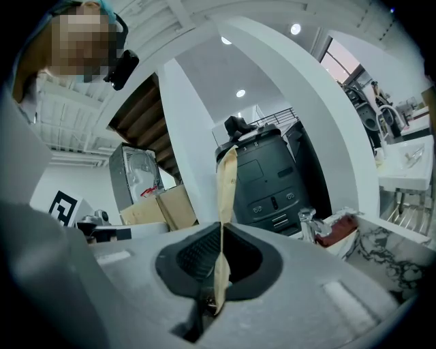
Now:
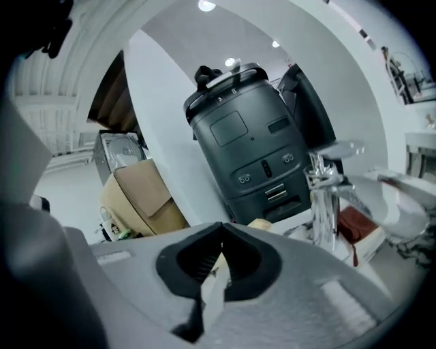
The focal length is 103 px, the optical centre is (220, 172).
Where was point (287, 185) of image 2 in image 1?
[288, 215]
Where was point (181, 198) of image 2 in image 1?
[206, 221]
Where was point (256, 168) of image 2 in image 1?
[267, 202]
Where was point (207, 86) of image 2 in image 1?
[239, 139]
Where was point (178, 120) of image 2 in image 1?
[202, 153]
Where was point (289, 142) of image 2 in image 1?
[292, 185]
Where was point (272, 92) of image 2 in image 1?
[282, 145]
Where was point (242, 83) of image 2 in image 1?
[262, 138]
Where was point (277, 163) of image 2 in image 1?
[282, 199]
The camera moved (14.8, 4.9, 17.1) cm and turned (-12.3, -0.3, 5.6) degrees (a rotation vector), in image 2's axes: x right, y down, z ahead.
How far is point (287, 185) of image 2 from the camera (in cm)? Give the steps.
Same point in image 1: (288, 215)
Lens distortion: too large to triangulate
Estimated depth ≈ 46.0 cm
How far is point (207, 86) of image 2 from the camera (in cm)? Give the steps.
Same point in image 1: (239, 139)
Lens distortion: too large to triangulate
Estimated depth ≈ 38.5 cm
